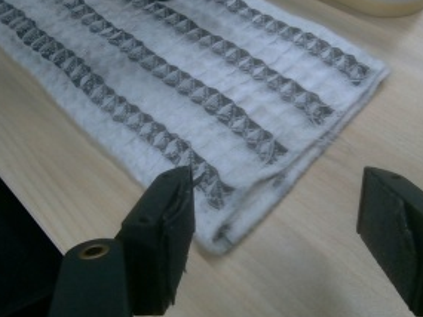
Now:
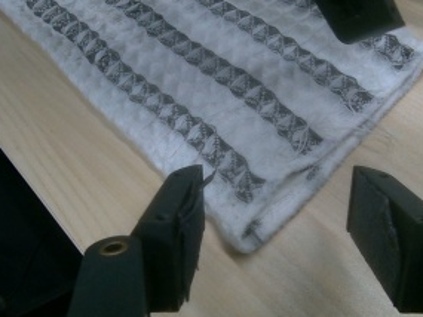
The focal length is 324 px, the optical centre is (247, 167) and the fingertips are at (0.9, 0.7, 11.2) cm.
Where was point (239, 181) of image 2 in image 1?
[211, 190]
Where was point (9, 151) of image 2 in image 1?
[0, 170]
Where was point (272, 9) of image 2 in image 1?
[243, 34]
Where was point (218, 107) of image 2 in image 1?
[193, 124]
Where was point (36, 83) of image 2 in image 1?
[26, 107]
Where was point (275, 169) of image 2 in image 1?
[244, 178]
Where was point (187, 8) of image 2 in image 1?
[166, 34]
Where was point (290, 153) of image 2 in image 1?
[257, 163]
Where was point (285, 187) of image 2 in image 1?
[253, 194]
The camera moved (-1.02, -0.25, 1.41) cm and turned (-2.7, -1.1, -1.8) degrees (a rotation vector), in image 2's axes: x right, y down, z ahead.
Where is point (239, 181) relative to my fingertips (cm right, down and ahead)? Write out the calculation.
In image 1: (211, 190)
Lens distortion: small
Corrected for the turn = (211, 190) rotated by (2.7, 1.1, 1.8) degrees = (217, 174)
Disparity in x = 217 − 239 = -22 px
Pixels from centre = 217 − 247 = -30 px
Depth = (focal length × move right − pixels from centre × move ahead) ÷ disparity = (324 × (-1.02) − (-30) × 1.41) ÷ (-22) = (-330.48 − (-42.3)) ÷ (-22) = -288.18 ÷ (-22) = 13.1 cm
Right of the camera = (x − centre x) × depth ÷ focal length = (239 − 247) × 13.1 ÷ 324 = -0.3 cm
Down from the camera = (y − centre y) × depth ÷ focal length = (181 − 167) × 13.1 ÷ 324 = 0.6 cm
From the fingertips = (right, down, depth) − fingertips = (-0.3, 0.6, 13.1) − (0.9, 0.7, 11.2) = (-1.2, -0.1, 1.9) cm
Would closing now pinch that exact spot? no
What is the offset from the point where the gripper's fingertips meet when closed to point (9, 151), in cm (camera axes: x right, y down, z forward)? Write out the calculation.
In image 1: (0, 170)
Lens distortion: small
Corrected for the turn = (0, 170) rotated by (2.7, 1.1, 1.8) degrees = (10, 147)
Disparity in y = 147 − 151 = -4 px, too small to triangulate
Depth ≈ 14.5 cm
Right of the camera = (x − centre x) × depth ÷ focal length = (9 − 247) × 14.5 ÷ 324 = -10.7 cm
Down from the camera = (y − centre y) × depth ÷ focal length = (151 − 167) × 14.5 ÷ 324 = -0.7 cm
From the fingertips = (right, down, depth) − fingertips = (-10.7, -0.7, 14.5) − (0.9, 0.7, 11.2) = (-11.6, -1.4, 3.3) cm
Would closing now pinch that exact spot? no
